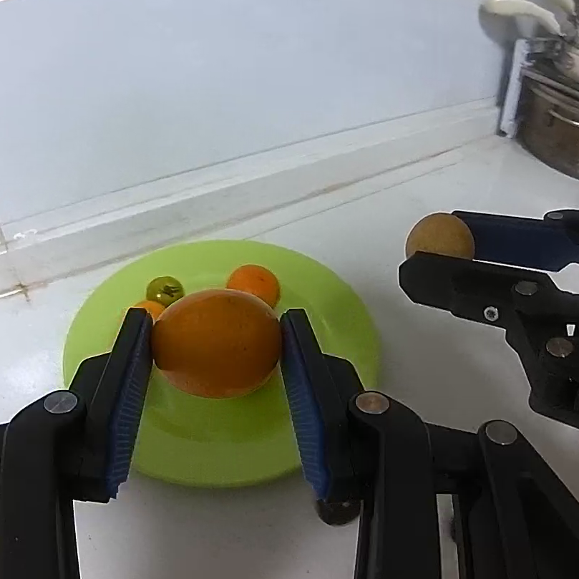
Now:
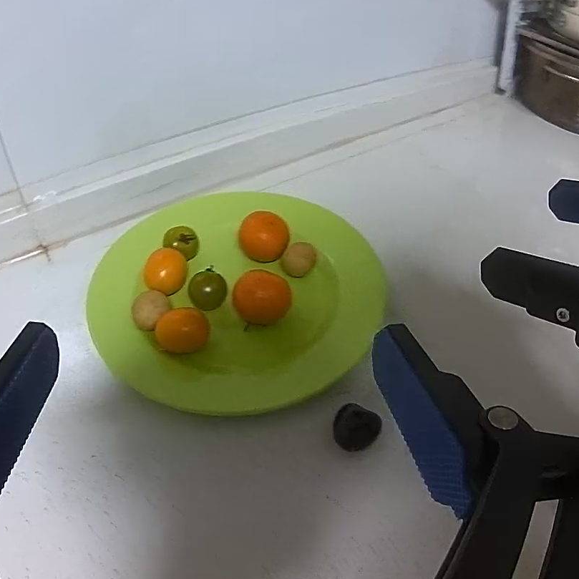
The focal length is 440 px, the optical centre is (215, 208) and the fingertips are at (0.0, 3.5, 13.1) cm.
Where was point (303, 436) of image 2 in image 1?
[285, 512]
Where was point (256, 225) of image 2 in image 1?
[244, 280]
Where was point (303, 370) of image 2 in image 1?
[285, 437]
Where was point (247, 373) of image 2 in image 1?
[229, 441]
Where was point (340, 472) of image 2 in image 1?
[321, 545]
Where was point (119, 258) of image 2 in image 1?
[100, 306]
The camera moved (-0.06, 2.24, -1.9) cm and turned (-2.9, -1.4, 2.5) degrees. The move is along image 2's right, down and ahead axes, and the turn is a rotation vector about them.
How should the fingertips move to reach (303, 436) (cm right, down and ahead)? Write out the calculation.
In image 1: (285, 512)
Lens distortion: too large to triangulate
Depth by eye ≈ 23.0 cm
Right of the camera ≈ 5.2 cm
Down from the camera ≈ 13.4 cm
From the fingertips = (right, down, depth) − fingertips = (5.2, 13.4, 23.0) − (0.0, 3.5, 13.1) = (5.2, 9.9, 9.9) cm
Between the fingers? no
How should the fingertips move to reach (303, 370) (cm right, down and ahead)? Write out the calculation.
In image 1: (285, 437)
Lens distortion: too large to triangulate
Depth by eye ≈ 25.4 cm
Right of the camera ≈ 5.4 cm
Down from the camera ≈ 10.0 cm
From the fingertips = (right, down, depth) − fingertips = (5.4, 10.0, 25.4) − (0.0, 3.5, 13.1) = (5.4, 6.5, 12.3) cm
Between the fingers? no
